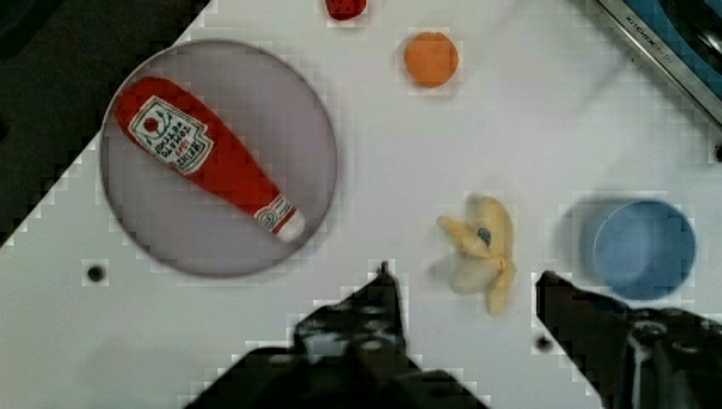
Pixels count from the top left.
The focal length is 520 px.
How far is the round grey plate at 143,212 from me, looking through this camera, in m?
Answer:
~0.575 m
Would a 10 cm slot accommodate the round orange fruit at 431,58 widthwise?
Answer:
yes
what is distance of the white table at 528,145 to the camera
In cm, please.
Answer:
~58.3 cm
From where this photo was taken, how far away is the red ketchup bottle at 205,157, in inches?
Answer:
~20.7 in
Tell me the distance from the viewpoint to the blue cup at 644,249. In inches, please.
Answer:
~23.1 in
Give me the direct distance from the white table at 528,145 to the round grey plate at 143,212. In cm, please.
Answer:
~42.9 cm
